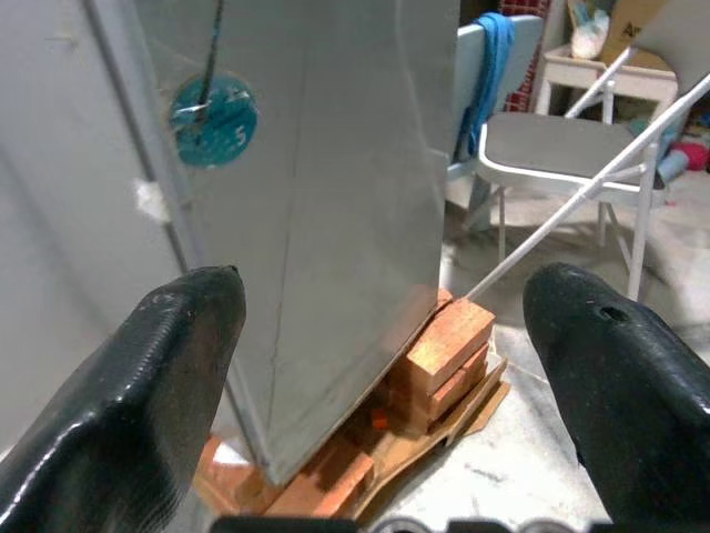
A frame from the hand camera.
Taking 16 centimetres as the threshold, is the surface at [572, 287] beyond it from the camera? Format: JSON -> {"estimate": false}
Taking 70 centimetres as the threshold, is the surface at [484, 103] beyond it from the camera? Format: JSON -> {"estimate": true}
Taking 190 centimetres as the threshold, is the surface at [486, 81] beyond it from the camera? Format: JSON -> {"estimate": false}
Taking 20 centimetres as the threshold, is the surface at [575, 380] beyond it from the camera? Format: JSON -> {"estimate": false}
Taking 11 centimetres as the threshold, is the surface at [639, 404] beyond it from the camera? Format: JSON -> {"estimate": false}
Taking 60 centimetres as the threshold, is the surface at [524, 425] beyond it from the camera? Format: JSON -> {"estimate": true}
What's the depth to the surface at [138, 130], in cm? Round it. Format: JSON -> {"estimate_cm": 31}
